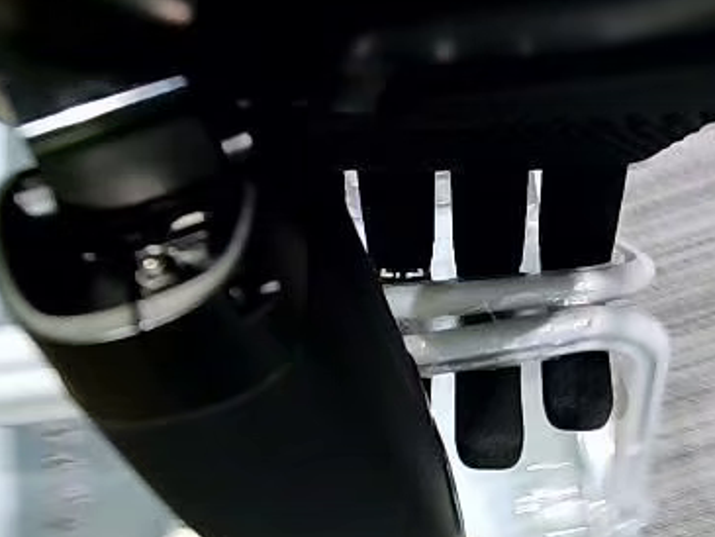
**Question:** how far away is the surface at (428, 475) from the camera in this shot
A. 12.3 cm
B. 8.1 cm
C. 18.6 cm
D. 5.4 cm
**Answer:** B

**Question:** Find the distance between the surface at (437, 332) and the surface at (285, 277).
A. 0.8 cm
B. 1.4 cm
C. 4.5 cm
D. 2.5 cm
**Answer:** C

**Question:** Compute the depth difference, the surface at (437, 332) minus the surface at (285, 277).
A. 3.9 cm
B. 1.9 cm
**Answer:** A

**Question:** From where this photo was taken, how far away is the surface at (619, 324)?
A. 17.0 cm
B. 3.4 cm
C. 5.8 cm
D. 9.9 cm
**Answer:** D

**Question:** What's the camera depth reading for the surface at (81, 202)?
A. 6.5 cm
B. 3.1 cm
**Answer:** A

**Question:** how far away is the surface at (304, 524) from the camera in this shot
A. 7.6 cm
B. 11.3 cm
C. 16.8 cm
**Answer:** A

